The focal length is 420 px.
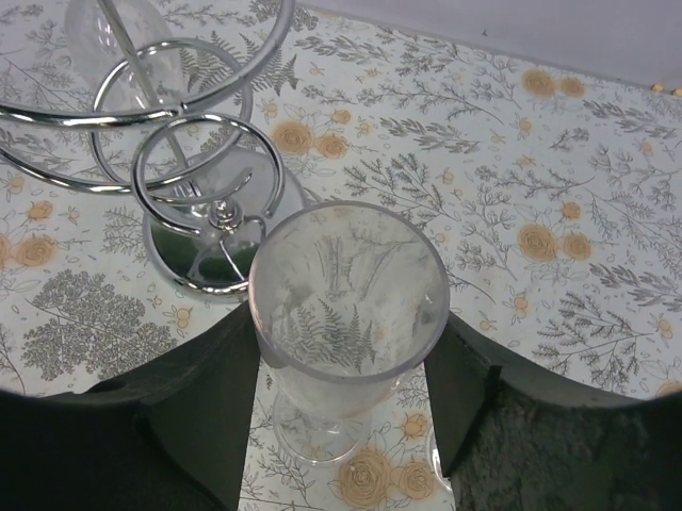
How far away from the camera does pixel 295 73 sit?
0.448m

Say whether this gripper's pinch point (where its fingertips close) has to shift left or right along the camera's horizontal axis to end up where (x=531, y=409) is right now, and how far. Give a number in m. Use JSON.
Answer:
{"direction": "right", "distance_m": 0.030}

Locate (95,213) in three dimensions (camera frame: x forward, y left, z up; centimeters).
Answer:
(37.3, 22.5, 4.2)

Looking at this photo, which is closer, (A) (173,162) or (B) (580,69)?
(A) (173,162)

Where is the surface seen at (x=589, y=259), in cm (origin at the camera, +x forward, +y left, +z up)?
(40.1, -23.8, 0.1)

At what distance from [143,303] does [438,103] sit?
356 mm

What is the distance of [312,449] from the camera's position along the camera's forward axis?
0.322m

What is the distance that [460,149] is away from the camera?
0.433 metres

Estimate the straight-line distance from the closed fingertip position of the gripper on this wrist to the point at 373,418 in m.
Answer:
0.215

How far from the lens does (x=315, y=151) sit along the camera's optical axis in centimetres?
41.6

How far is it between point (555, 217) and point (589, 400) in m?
0.395

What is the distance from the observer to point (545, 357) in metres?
0.364

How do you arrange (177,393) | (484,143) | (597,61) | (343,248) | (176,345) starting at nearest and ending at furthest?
(177,393) < (343,248) < (176,345) < (484,143) < (597,61)

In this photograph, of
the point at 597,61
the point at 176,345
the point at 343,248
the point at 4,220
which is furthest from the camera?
the point at 597,61

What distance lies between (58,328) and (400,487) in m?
0.301

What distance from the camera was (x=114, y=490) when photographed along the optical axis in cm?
6.1

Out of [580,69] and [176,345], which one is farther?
[580,69]

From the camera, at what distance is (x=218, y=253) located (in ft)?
1.159

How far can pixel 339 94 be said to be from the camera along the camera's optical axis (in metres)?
0.443

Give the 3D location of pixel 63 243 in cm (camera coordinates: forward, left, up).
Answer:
(36.1, 24.6, 1.5)

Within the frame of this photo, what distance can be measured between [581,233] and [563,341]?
114 mm

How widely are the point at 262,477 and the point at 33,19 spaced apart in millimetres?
518

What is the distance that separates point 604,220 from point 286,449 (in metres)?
0.373

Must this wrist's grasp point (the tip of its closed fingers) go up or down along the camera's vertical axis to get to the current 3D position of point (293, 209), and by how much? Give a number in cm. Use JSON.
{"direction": "up", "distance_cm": 6.4}

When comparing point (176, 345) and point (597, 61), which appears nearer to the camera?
point (176, 345)

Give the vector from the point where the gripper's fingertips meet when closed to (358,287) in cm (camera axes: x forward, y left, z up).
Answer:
(1.5, -0.6, 0.8)

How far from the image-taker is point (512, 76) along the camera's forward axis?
47.5 cm
